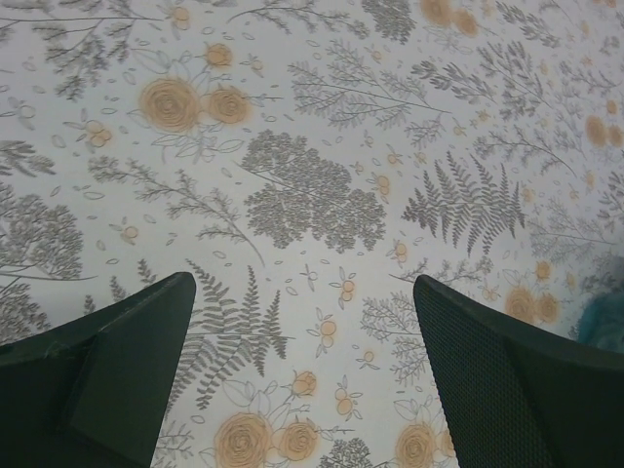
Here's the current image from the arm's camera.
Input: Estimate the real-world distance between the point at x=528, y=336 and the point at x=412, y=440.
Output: 26.9 centimeters
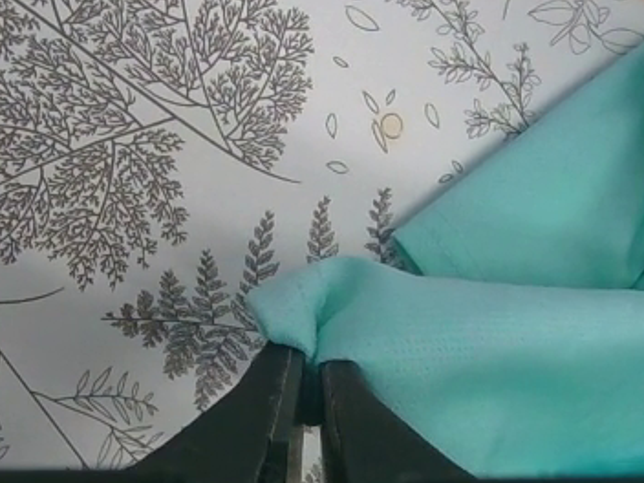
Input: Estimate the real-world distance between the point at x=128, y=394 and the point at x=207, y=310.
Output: 3.2 centimeters
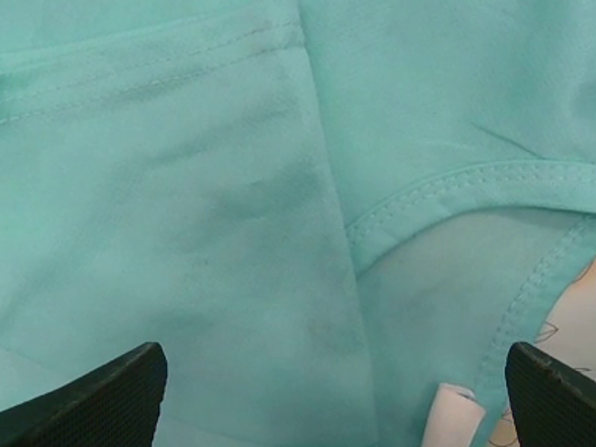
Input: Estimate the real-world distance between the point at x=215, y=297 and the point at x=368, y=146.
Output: 7.1 centimeters
